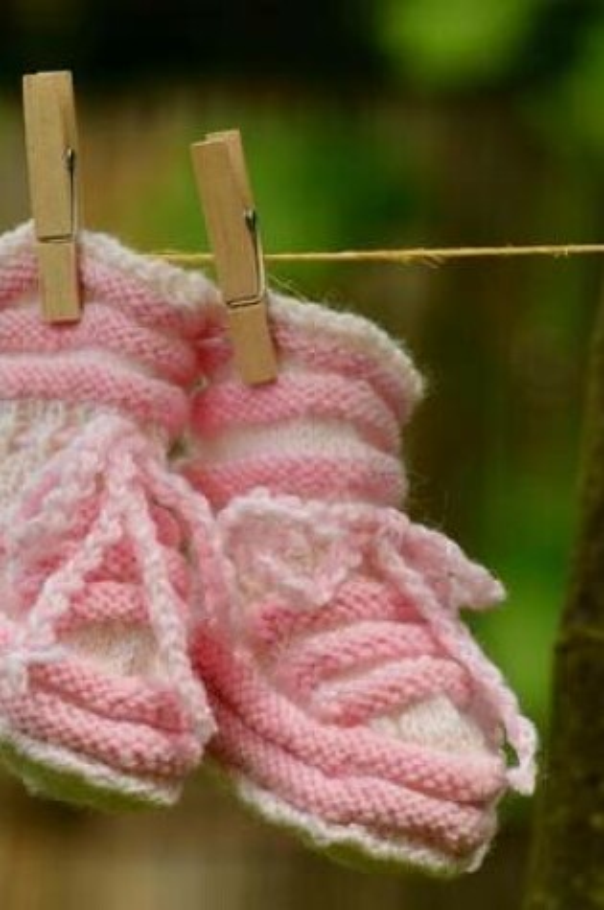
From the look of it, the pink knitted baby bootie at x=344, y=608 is 524 millimetres from the camera.
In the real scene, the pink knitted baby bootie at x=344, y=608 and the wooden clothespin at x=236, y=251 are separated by 52 millimetres, point to point.
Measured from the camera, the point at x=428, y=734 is 519 millimetres away.
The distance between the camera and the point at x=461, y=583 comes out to 539 millimetres.
